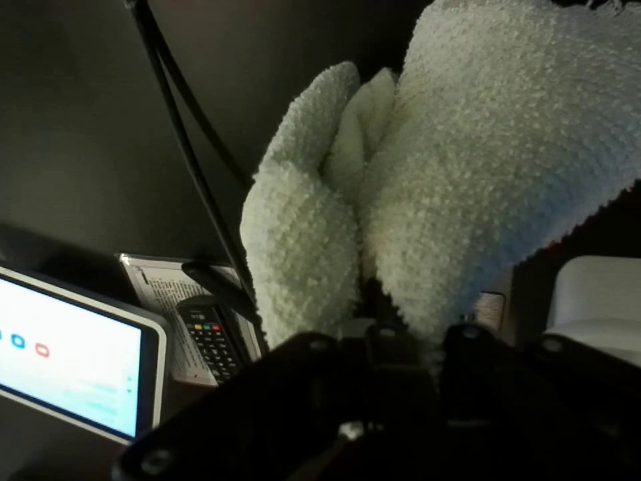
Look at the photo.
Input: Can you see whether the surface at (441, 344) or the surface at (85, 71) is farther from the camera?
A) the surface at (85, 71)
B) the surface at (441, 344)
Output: A)
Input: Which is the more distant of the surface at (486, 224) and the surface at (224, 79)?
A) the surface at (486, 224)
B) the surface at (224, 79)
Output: B)
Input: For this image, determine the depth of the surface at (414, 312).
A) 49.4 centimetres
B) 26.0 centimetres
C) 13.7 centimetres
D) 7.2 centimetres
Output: C)
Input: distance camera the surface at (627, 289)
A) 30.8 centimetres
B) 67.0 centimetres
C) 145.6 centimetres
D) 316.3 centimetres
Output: A)
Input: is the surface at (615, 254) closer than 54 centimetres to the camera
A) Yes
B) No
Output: A)
